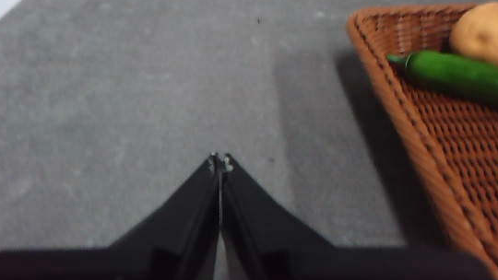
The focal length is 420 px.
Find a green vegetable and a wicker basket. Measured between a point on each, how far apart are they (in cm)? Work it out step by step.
Green vegetable: pixel (451, 74), depth: about 31.1 cm
Wicker basket: pixel (456, 138), depth: about 29.2 cm
Offset in the image plane: about 4.6 cm
Depth offset = 31.1 - 29.2 = 1.9 cm
Total distance = sqrt(offset in the image plane^2 + depth offset^2) = sqrt(4.6^2 + 1.9^2) = 5.0 cm
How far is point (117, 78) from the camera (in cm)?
41.5
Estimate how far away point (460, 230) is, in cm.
17.9
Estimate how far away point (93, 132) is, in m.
0.345
